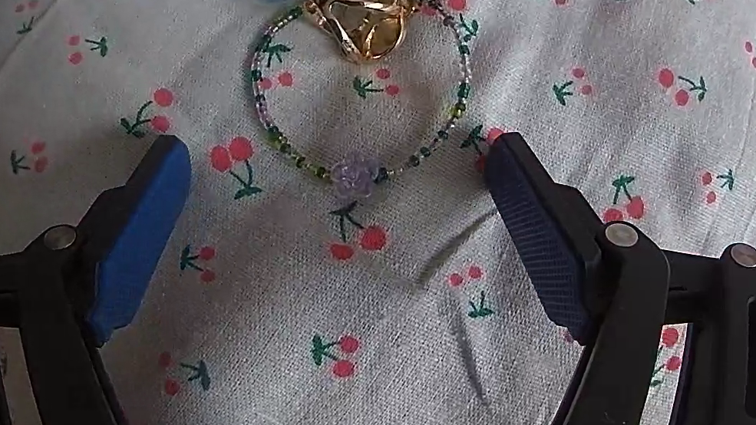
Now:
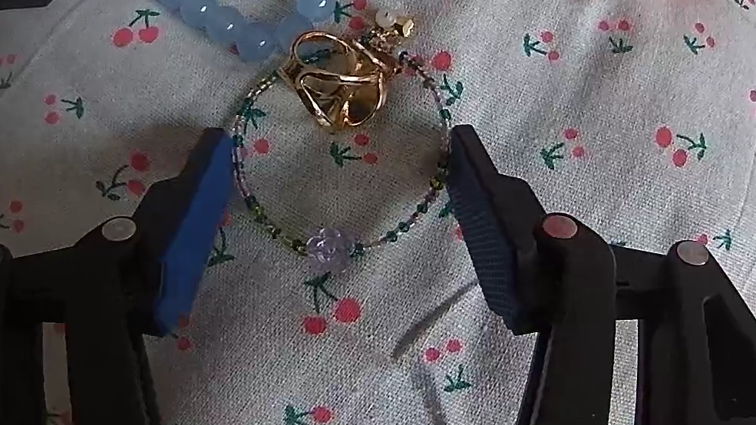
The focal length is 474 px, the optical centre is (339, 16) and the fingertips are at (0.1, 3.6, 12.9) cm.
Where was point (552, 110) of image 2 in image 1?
[561, 50]
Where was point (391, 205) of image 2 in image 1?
[413, 135]
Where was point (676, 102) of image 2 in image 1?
[676, 46]
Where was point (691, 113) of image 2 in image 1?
[691, 57]
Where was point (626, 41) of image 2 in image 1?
out of view
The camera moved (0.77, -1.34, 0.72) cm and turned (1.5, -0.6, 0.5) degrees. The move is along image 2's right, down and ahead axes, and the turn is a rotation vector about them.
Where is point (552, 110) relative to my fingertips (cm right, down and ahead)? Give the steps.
Same point in image 1: (561, 50)
Lens distortion: too large to triangulate
Depth by eye ≈ 11.9 cm
Right of the camera ≈ 5.9 cm
Down from the camera ≈ 2.6 cm
Offset = (right, down, depth) − fingertips = (5.9, 2.6, 11.9) − (0.1, 3.6, 12.9) = (5.8, -1.0, -1.0) cm
Would the fingertips close on that exact spot? no
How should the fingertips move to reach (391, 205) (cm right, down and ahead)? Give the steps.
Same point in image 1: (413, 135)
Lens distortion: too large to triangulate
Depth by eye ≈ 10.9 cm
Right of the camera ≈ 1.3 cm
Down from the camera ≈ 4.6 cm
Offset = (right, down, depth) − fingertips = (1.3, 4.6, 10.9) − (0.1, 3.6, 12.9) = (1.2, 1.0, -2.0) cm
Would the fingertips close on that exact spot? yes
